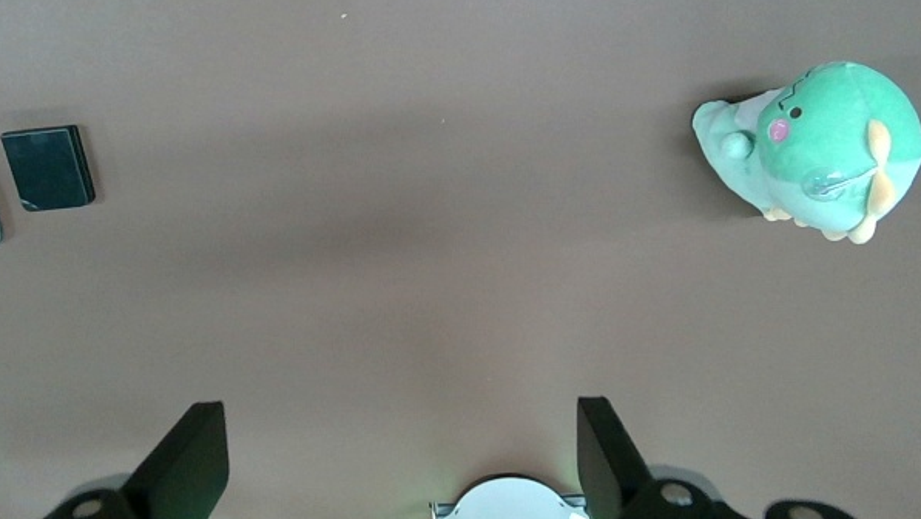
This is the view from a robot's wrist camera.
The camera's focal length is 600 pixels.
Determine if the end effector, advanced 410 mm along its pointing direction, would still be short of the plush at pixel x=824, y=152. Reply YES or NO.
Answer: NO
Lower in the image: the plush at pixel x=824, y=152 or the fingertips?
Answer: the fingertips
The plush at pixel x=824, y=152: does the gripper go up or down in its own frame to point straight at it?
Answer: up
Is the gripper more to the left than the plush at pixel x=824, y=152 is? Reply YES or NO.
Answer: YES
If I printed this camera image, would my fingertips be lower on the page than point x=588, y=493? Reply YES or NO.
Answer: NO
